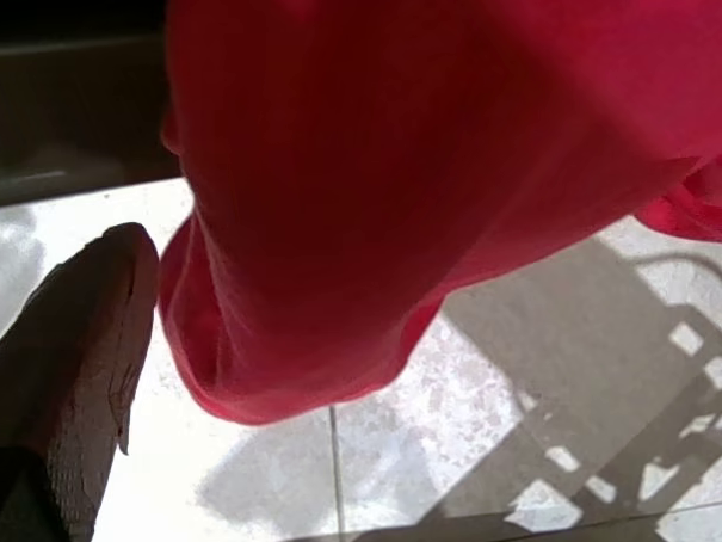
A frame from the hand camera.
> Distance of the point at (503, 470) from the lens, in centimetres?
59.1 cm
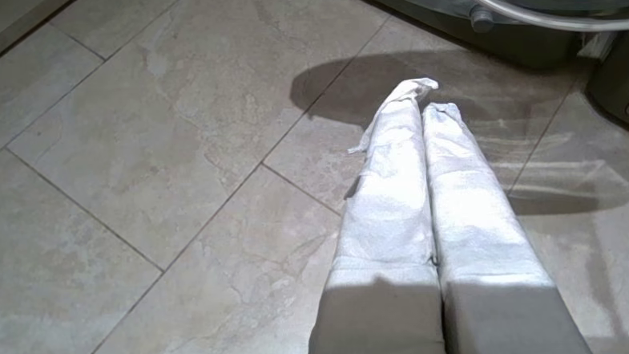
> Distance of the point at (215, 91) from the lens, in centimetres?
88.4 cm
